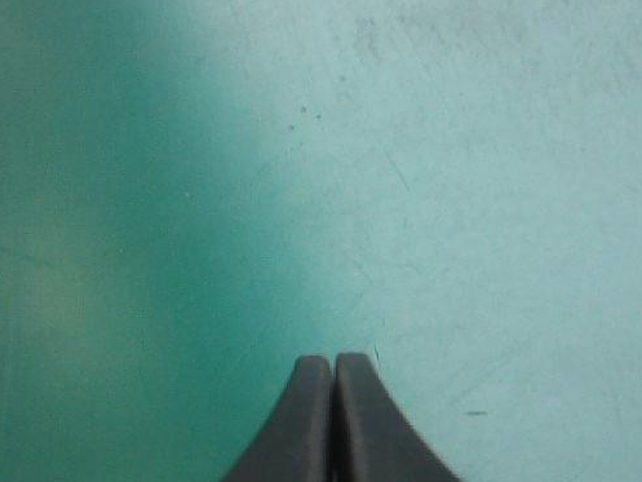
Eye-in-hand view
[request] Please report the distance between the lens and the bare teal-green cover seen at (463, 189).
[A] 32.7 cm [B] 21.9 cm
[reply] A
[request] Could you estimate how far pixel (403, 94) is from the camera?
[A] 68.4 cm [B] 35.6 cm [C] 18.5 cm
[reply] B
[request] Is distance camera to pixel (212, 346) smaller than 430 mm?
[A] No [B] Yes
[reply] B
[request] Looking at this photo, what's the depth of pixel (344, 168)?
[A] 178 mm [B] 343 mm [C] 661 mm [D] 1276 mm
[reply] B
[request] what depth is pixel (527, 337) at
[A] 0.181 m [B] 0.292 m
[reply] B
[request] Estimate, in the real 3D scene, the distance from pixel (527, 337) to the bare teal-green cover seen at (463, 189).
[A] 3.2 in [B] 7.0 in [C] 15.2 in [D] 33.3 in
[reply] A
